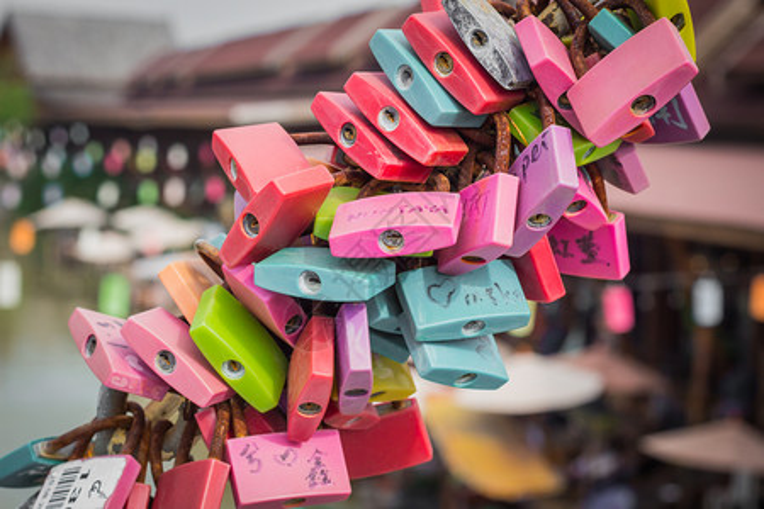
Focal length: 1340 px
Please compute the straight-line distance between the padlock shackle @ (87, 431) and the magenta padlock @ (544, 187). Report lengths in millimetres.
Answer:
152 millimetres
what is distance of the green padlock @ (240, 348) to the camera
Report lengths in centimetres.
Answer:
37.4 centimetres
